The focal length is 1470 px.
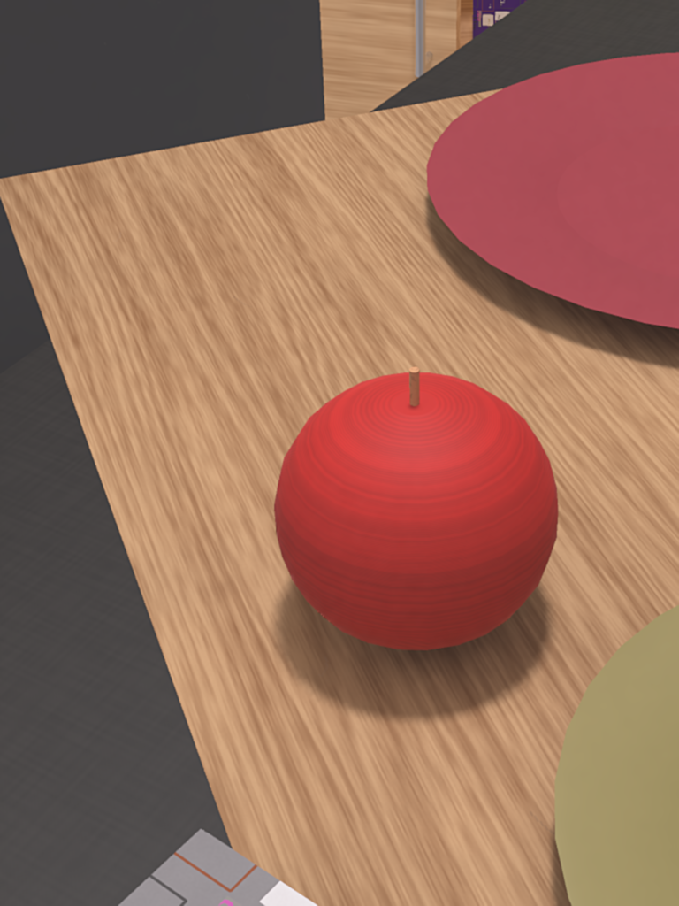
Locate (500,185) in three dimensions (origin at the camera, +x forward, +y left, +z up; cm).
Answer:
(59.9, -6.6, 10.9)

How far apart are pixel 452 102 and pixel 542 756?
406 mm

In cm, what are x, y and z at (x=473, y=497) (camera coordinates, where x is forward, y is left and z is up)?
(35.9, -3.3, -1.1)

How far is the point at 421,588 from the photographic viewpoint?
36.1 cm

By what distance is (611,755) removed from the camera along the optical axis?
0.35 meters

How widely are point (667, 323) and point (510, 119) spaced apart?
18.2cm

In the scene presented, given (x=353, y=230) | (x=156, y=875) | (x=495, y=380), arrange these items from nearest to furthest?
(x=156, y=875) < (x=495, y=380) < (x=353, y=230)

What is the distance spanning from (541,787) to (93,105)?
1.976 feet

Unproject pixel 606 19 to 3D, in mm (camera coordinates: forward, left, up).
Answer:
(774, -141, 228)

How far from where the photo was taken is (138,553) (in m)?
0.44

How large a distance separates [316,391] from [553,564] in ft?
0.38

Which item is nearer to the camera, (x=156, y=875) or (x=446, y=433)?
(x=156, y=875)

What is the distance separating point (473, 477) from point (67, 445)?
174 millimetres

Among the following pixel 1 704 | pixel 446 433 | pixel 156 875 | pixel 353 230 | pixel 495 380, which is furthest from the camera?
pixel 353 230

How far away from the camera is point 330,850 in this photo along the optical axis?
0.35m

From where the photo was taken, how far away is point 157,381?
0.51m

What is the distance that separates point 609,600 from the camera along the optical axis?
0.41 metres

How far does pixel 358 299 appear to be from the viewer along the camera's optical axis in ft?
1.81

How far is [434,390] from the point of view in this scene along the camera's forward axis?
378 mm

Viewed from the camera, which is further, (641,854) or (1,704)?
(1,704)

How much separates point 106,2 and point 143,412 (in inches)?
16.74

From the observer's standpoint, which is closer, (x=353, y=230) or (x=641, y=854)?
(x=641, y=854)

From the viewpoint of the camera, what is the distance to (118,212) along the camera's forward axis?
617 millimetres
